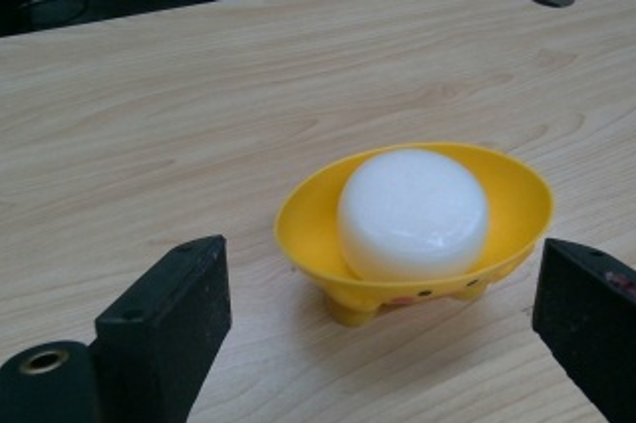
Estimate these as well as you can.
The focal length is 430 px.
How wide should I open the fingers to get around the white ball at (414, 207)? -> 6.3 cm
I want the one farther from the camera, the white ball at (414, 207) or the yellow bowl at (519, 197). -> the yellow bowl
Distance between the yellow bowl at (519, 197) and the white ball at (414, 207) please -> 6.4 cm
